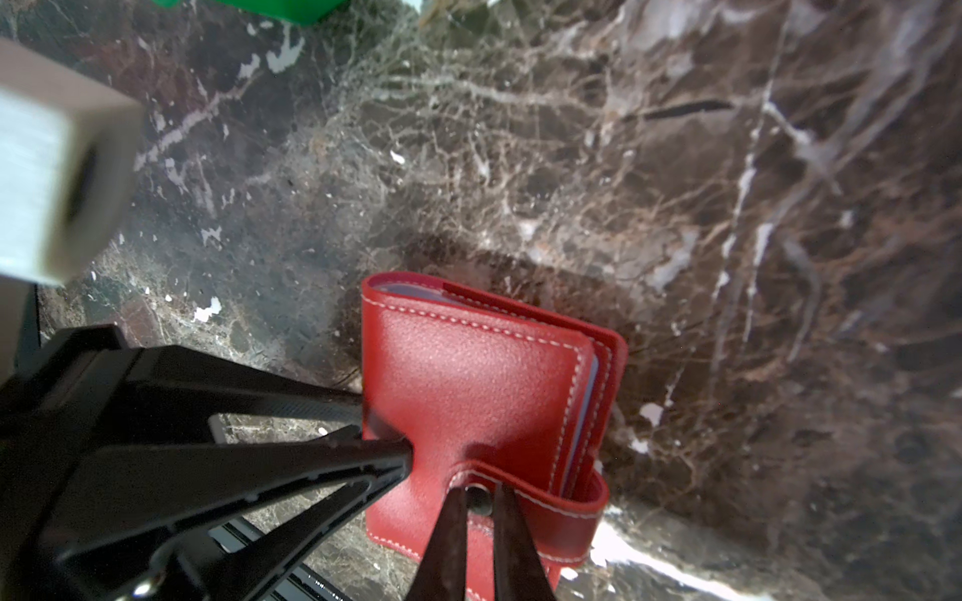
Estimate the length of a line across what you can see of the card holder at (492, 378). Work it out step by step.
Physical size ≈ 7.5 cm
Opposite edges: (364, 406), (597, 450)
Size in the image = √((597 - 364)² + (450 - 406)²) = 237 px
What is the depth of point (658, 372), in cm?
9.0
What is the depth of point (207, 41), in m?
0.138
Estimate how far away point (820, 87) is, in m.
0.065
